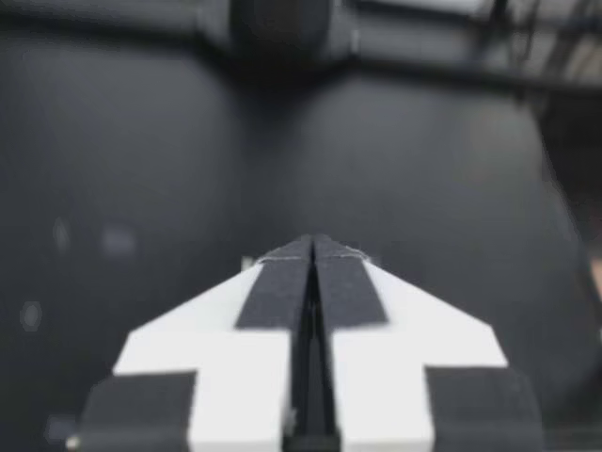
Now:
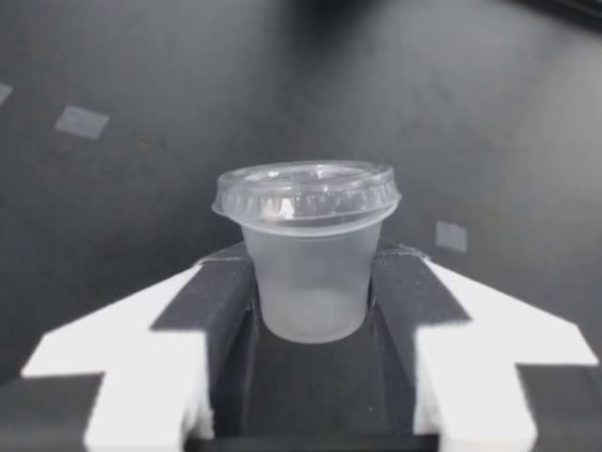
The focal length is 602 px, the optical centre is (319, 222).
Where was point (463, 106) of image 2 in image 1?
[372, 177]
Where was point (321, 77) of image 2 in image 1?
[269, 178]
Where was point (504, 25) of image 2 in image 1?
[398, 104]
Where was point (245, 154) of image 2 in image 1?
[226, 246]
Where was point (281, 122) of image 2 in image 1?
[246, 218]
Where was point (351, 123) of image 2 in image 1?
[294, 208]
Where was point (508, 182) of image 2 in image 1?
[408, 225]
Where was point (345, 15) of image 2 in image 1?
[279, 126]
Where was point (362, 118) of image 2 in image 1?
[301, 202]
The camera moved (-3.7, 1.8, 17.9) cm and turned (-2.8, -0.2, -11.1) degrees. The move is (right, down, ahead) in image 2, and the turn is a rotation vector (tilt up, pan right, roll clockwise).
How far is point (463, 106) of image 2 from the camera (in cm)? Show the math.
Match in image 1: (372, 177)
Lens distortion: small
Corrected for the turn = (372, 177) rotated by (2.8, 0.2, 11.1) degrees = (385, 159)
Shift in x = 385 - 463 = -78 px
Pixels from centre = 385 - 319 = 66 px
Depth = (focal length * move right - pixels from centre * move ahead) / shift = (602 * (-3.7) - 66 * 17.9) / (-78) = (-2227.4 - 1181.4) / (-78) = -3408.8 / (-78) = 43.7 cm
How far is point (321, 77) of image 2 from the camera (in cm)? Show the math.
Match in image 1: (269, 178)
Lens distortion: small
Corrected for the turn = (269, 178) rotated by (2.8, 0.2, 11.1) degrees = (283, 140)
Shift in y = 140 - 77 = 63 px
Pixels from centre = 140 - 222 = -82 px
Depth = (focal length * move down - pixels from centre * move ahead) / shift = (602 * 1.8 - (-82) * 17.9) / 63 = (1083.6 - (-1467.8)) / 63 = 2551.4 / 63 = 40.5 cm
